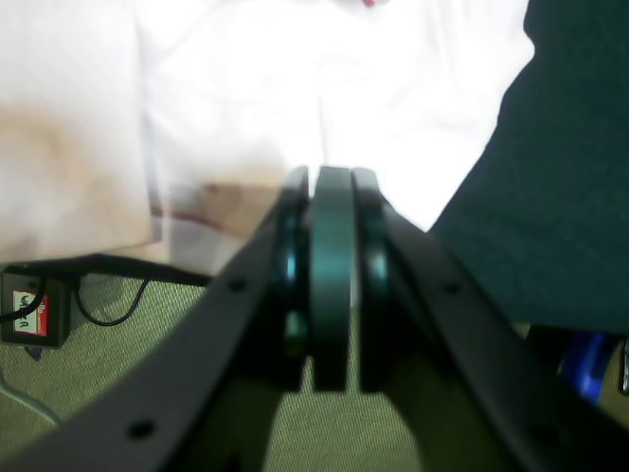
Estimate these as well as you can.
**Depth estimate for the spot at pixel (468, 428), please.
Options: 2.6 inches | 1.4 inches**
2.6 inches

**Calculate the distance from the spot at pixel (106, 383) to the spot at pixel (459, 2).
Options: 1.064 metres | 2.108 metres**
1.064 metres

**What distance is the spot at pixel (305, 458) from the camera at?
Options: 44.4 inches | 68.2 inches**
44.4 inches

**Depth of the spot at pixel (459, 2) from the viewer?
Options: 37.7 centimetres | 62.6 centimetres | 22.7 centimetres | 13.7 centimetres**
13.7 centimetres

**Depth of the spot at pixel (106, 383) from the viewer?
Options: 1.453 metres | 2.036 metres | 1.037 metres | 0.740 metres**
1.037 metres

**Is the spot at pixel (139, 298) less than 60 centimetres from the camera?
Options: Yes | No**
No

